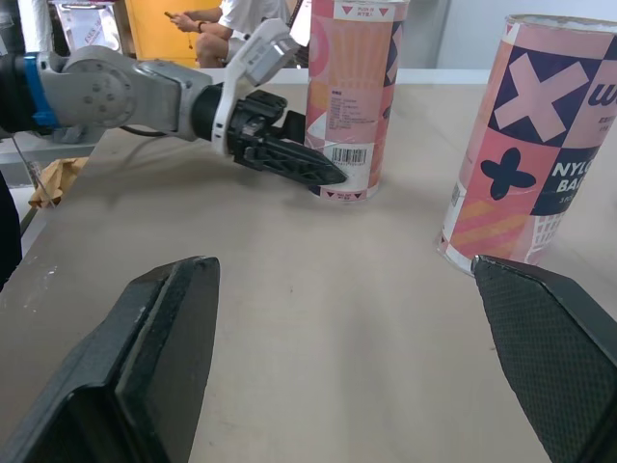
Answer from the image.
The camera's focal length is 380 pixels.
(1) Which is the closer of the two, the surface at [419, 189] or the surface at [97, 244]?
Solution: the surface at [97, 244]
(2) depth of the surface at [580, 417]
I need it in metres.
Solution: 0.063 m
(3) What distance separates the surface at [132, 344] from the surface at [82, 270]? I need it in metres.
Solution: 0.221 m
